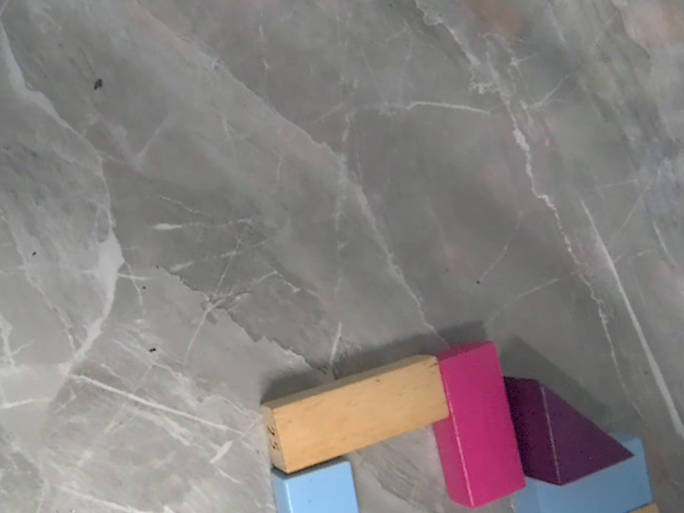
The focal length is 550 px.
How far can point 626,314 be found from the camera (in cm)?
31.7

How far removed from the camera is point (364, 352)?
0.25m

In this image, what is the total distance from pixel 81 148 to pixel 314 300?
110 mm

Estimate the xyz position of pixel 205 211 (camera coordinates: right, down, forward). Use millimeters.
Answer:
(-56, -17, 219)

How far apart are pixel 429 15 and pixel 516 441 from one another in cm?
18.1

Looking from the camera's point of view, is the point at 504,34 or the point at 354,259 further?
the point at 504,34

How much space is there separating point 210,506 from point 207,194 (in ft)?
0.38

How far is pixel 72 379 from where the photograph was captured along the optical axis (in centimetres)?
18.6

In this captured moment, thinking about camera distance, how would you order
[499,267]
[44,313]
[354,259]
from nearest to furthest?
[44,313] → [354,259] → [499,267]

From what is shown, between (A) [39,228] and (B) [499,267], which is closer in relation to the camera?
(A) [39,228]

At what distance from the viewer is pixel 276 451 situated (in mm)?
214

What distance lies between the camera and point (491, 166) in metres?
0.29

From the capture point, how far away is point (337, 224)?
0.25 meters

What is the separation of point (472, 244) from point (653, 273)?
0.11 metres

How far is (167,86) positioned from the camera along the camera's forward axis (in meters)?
0.22

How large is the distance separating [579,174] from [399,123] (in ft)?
0.33

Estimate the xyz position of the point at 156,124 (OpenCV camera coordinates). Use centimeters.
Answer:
(-7.4, -4.9, 21.4)

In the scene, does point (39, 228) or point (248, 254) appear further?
point (248, 254)

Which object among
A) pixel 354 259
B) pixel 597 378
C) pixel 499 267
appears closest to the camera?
pixel 354 259

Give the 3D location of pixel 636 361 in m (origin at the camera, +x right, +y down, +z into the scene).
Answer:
(0.138, 0.051, 0.317)

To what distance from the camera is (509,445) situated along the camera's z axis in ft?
0.84

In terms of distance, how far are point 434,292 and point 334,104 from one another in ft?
0.29

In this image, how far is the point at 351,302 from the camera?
9.67 inches
